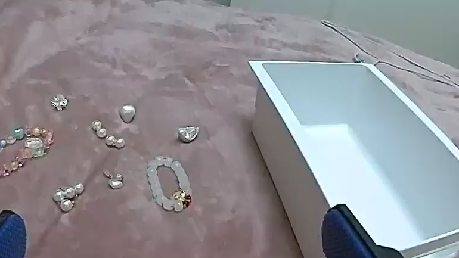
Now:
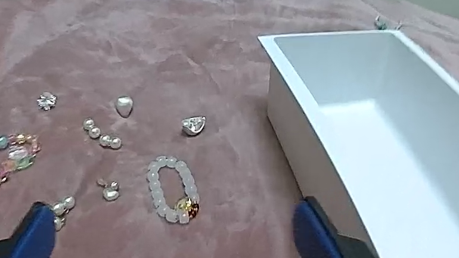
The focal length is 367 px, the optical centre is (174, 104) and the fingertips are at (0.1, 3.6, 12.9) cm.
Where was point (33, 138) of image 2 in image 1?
[48, 132]
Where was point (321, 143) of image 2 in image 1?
[303, 156]
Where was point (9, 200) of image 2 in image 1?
[25, 182]
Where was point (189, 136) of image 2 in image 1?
[184, 142]
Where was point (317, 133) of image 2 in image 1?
[300, 148]
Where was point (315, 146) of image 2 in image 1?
[297, 158]
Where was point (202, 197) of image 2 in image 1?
[194, 192]
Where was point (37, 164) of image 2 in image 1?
[50, 154]
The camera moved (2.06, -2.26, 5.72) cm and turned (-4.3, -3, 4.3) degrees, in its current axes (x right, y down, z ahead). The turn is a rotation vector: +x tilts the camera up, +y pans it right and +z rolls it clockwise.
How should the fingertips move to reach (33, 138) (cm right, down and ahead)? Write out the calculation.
Match in image 1: (48, 132)
Lens distortion: small
Corrected for the turn = (48, 132) rotated by (4.3, 3, -4.3) degrees = (71, 113)
Shift in x = 71 - 33 = 38 px
Pixels from centre = 71 - 174 = -103 px
Depth = (focal length * move right - pixels from centre * move ahead) / shift = (367 * 2.06 - (-103) * 5.72) / 38 = (756.02 - (-589.16)) / 38 = 1345.18 / 38 = 35.4 cm
Right of the camera ~ -14.3 cm
Down from the camera ~ 3.4 cm
From the fingertips = (right, down, depth) - fingertips = (-14.3, 3.4, 35.4) - (0.1, 3.6, 12.9) = (-14.4, -0.2, 22.5) cm
Between the fingers? no
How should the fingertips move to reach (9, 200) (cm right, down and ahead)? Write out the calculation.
Match in image 1: (25, 182)
Lens distortion: too large to triangulate
Depth by eye ~ 29.2 cm
Right of the camera ~ -14.6 cm
Down from the camera ~ 8.4 cm
From the fingertips = (right, down, depth) - fingertips = (-14.6, 8.4, 29.2) - (0.1, 3.6, 12.9) = (-14.7, 4.8, 16.3) cm
Between the fingers? no
